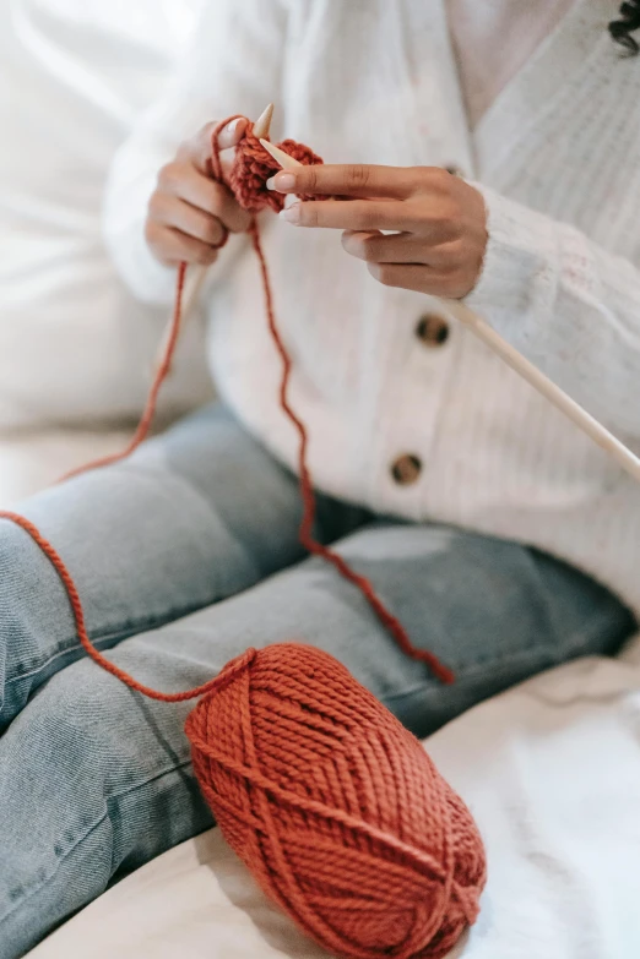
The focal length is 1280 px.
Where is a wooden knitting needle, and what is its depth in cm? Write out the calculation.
Location: (201, 272)
Opposite edges: (155, 372), (272, 105)
Apparent size = sqrt((272 - 155)^2 + (372 - 105)^2) = 292 px
Actual size ≈ 16.5 cm
Distance from the camera = focal length * actual size / apparent size = 1280 * 16.5 / 292 = 72.3 cm
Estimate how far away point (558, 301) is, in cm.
64.4
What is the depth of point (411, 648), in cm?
70.0
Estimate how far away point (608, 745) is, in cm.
69.2
